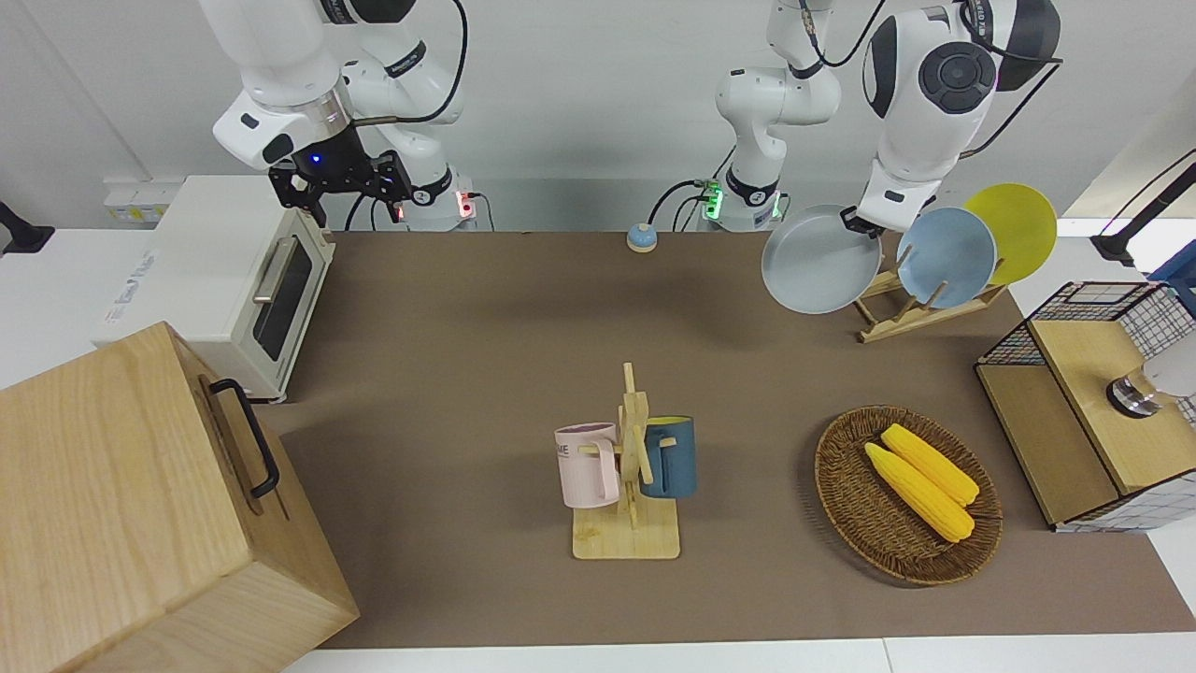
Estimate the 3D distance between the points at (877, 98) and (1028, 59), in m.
0.14
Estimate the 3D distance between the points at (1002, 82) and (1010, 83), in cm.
0.9
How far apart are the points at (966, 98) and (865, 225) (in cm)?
29.4
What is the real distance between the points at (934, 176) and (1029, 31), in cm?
15.7
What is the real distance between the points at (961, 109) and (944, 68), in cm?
4.3
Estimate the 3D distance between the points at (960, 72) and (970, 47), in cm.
2.7
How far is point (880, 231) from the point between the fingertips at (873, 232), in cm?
2.4
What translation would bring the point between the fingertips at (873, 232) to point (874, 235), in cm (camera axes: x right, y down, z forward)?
-0.8, 0.8, -2.1
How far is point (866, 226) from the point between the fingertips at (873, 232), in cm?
6.3
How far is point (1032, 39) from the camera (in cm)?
58.8
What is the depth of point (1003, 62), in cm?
60.5
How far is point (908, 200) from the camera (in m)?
0.68
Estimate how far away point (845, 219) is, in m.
0.82
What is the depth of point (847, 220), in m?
0.82
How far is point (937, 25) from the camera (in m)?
0.60
